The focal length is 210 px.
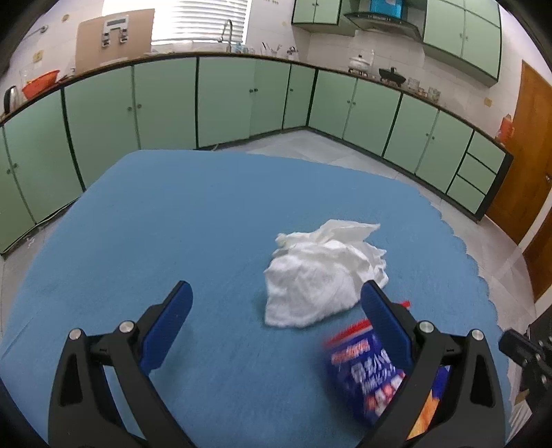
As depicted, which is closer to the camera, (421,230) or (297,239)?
(297,239)

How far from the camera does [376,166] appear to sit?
5.817 ft

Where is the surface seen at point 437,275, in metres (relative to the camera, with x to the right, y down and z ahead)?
(0.178, 0.055, 0.184)

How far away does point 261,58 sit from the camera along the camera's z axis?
1.286m

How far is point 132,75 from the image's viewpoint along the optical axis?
2.440ft

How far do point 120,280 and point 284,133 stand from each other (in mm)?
2201

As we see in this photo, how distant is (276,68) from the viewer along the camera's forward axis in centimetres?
144.6

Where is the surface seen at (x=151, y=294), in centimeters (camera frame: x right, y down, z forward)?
(-10.0, 5.4, 14.0)

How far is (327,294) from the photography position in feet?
0.441

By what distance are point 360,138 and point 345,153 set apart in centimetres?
26.8

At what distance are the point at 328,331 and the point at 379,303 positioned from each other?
0.211 ft

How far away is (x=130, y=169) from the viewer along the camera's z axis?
0.277 metres

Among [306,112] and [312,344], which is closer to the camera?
[312,344]

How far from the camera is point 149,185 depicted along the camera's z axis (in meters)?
0.247

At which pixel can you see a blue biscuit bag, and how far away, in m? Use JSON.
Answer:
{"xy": [362, 376], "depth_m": 0.093}

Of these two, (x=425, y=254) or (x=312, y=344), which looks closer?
(x=312, y=344)

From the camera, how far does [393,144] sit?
1.699 m

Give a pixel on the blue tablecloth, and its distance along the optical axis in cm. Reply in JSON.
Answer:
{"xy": [207, 220], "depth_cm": 21.0}

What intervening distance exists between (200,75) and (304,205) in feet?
4.531

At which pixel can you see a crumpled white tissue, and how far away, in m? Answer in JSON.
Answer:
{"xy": [324, 276], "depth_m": 0.134}
